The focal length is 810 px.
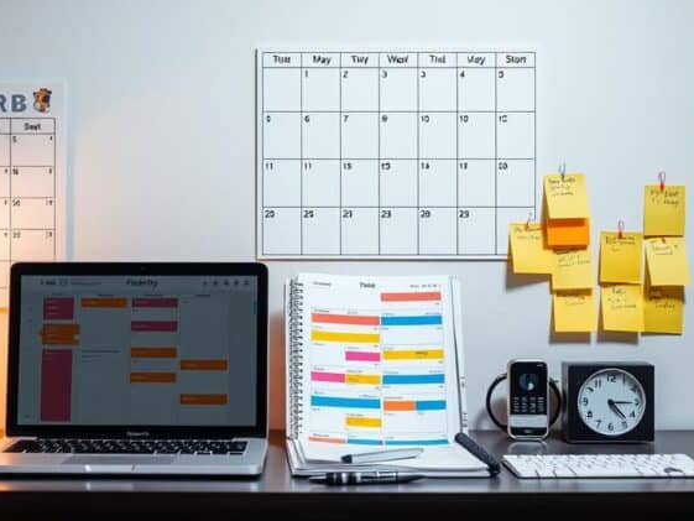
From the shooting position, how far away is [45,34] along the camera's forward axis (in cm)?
155

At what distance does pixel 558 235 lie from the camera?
1.59 m

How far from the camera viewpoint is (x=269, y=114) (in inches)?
61.9

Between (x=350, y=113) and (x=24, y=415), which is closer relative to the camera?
(x=24, y=415)

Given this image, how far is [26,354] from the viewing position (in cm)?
136

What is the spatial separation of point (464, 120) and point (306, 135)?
305mm

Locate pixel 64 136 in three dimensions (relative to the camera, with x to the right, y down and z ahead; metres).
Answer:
(-0.54, -0.24, 1.54)

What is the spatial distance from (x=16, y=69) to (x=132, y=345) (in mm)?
608

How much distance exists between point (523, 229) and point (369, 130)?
0.35 metres

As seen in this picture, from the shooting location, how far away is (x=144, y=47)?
1566 mm

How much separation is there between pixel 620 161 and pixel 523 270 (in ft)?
0.93

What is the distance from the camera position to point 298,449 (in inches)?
50.5

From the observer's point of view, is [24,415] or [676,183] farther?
[676,183]

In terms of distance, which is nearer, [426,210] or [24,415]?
[24,415]

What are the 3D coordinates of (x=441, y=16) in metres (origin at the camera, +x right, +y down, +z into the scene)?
(0.18, -0.47, 1.60)

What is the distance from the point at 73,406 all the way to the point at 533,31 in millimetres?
1104

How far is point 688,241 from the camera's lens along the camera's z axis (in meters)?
1.62

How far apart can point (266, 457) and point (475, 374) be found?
1.62ft

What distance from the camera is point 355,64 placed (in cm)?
158

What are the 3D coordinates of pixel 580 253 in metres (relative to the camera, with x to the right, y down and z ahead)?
(0.45, -0.01, 1.60)

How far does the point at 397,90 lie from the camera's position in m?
1.59
